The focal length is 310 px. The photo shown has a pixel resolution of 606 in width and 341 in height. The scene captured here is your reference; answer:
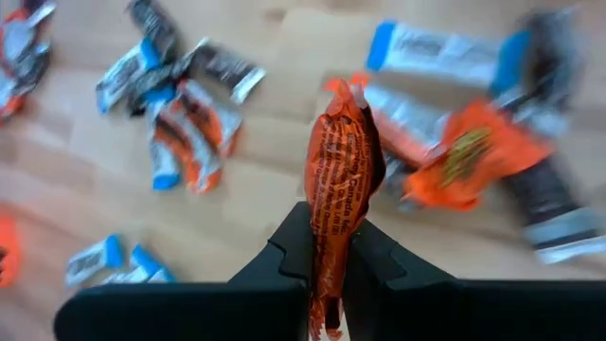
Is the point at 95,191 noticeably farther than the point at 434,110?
Yes

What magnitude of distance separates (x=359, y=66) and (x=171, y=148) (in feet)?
0.579

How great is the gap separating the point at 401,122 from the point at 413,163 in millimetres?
29

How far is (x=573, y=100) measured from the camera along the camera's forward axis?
18.7 centimetres

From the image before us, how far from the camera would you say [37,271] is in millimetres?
376

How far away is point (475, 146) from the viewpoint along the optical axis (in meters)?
0.184

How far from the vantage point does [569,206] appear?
172 mm

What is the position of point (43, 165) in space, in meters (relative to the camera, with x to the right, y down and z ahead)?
(-0.315, -0.004, 0.370)

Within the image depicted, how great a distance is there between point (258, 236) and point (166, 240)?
0.341 feet

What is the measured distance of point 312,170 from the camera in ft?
0.274

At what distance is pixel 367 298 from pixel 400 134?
0.159 meters

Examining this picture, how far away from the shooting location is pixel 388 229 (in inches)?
8.93

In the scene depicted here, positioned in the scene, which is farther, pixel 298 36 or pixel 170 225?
pixel 170 225

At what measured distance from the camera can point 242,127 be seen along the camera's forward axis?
0.884 ft

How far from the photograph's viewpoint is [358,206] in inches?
3.20

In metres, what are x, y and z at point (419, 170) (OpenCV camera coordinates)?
(0.078, 0.001, 0.204)

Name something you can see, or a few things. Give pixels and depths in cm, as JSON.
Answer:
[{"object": "orange bar", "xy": [342, 166], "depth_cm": 8.0}]
